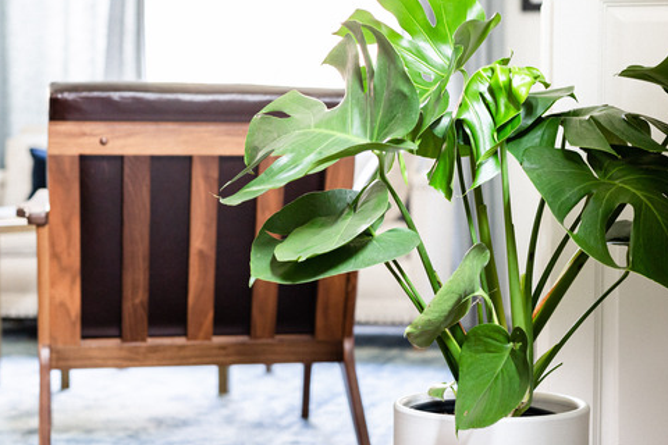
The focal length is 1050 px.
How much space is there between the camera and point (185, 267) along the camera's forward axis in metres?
2.08

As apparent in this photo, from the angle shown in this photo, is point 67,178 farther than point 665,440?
Yes

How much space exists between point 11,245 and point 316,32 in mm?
1756

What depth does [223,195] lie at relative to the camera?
2.07m

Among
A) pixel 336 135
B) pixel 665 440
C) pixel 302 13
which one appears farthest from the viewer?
pixel 302 13

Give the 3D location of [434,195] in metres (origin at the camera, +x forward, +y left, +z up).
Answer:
(4.17, -0.40, 0.11)

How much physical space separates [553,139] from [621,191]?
4.8 inches

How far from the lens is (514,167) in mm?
3871

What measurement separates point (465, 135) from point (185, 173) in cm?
86

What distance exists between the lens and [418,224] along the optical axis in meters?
3.90

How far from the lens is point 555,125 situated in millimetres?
1272

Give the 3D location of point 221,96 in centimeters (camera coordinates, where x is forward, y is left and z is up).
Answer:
(202, 21, 24)

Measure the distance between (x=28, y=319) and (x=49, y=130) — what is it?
2834 millimetres

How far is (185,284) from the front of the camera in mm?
2089

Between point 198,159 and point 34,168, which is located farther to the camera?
point 34,168

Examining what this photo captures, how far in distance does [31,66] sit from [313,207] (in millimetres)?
4059

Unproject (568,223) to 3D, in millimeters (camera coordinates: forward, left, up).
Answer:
(1546, -350, -1)

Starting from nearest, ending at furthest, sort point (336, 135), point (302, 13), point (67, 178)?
point (336, 135) → point (67, 178) → point (302, 13)

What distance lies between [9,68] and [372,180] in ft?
13.4

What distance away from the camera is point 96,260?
205 centimetres

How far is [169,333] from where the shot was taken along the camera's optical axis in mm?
2086

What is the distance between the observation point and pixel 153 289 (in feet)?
6.81

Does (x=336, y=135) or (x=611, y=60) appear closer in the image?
(x=336, y=135)
